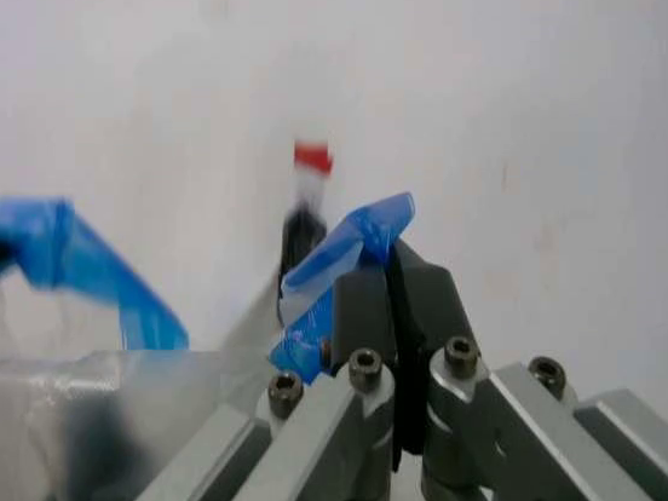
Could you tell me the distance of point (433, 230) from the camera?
0.52 meters

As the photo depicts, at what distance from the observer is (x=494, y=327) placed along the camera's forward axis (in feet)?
1.60

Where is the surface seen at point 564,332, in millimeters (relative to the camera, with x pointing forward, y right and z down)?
(468, 281, 75)

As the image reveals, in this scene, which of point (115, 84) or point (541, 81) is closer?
point (541, 81)

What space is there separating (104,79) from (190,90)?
0.543 ft

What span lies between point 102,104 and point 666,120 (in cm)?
81.7

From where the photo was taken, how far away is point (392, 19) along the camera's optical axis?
556 millimetres

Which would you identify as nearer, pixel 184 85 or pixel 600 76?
pixel 600 76

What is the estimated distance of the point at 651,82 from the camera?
0.47 m

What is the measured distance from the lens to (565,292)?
1.549 feet

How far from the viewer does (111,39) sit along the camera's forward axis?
0.66 meters

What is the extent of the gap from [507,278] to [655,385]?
0.606 ft

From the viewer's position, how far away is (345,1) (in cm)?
57.6

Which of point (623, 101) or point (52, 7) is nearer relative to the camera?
point (623, 101)

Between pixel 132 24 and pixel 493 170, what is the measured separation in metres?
0.60

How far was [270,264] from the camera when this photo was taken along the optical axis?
22.28 inches

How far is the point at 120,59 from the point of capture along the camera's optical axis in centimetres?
65.7

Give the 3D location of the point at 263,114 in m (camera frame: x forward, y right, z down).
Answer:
(0.589, -0.105, -0.152)

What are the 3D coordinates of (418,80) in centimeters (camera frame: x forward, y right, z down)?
(53.9, 11.6, -17.5)

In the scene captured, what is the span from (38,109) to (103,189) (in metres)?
0.18

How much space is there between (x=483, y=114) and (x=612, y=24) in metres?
0.18
